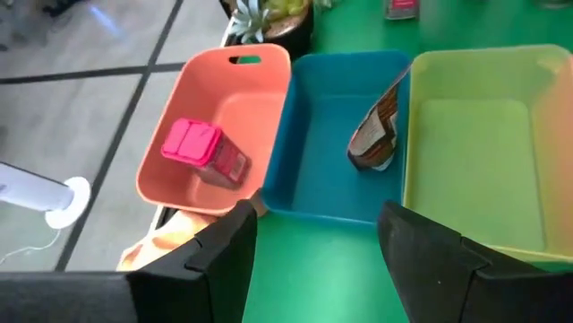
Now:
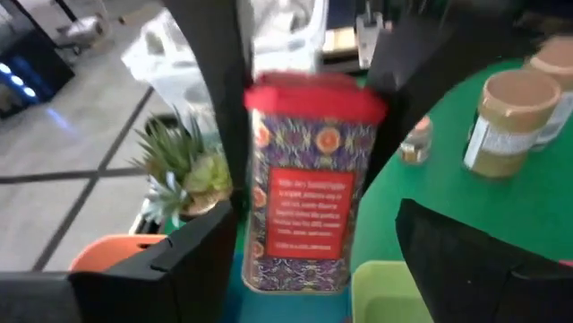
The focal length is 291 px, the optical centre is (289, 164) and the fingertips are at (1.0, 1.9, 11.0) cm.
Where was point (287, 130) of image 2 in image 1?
out of view
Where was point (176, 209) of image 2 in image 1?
[259, 29]
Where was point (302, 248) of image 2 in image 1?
out of view
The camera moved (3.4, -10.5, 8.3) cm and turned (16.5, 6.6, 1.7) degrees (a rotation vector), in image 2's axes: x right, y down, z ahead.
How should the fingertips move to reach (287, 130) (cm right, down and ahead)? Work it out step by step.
In image 1: out of view, so can't triangulate
Estimated depth ≈ 9.3 cm
Right of the camera = (x - centre x) · depth / focal length = (287 - 289) · 9.3 / 291 = -0.1 cm
Down from the camera = (y - centre y) · depth / focal length = (130 - 164) · 9.3 / 291 = -1.1 cm
Offset = (right, down, depth) - fingertips = (-0.1, -1.1, 9.3) - (1.0, 1.9, 11.0) = (-1.1, -3.0, -1.7) cm
Between the fingers? no
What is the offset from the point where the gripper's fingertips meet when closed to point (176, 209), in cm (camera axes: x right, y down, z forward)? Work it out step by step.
In image 1: (259, 29)
Lens distortion: small
With the camera's turn undone = (259, 29) rotated by (-16.5, -6.6, -1.7) degrees = (226, 121)
Shift in y = 121 - 209 = -88 px
Pixels from centre = 121 - 164 = -43 px
Depth = (focal length · move down - pixels from centre · move ahead) / shift = (291 · (-10.5) - (-43) · 8.3) / (-88) = (-3055.5 - (-356.9)) / (-88) = -2698.6 / (-88) = 30.7 cm
Right of the camera = (x - centre x) · depth / focal length = (176 - 289) · 30.7 / 291 = -11.9 cm
Down from the camera = (y - centre y) · depth / focal length = (209 - 164) · 30.7 / 291 = 4.7 cm
Offset = (right, down, depth) - fingertips = (-11.9, 4.7, 30.7) - (1.0, 1.9, 11.0) = (-12.9, 2.8, 19.7) cm
Between the fingers? no
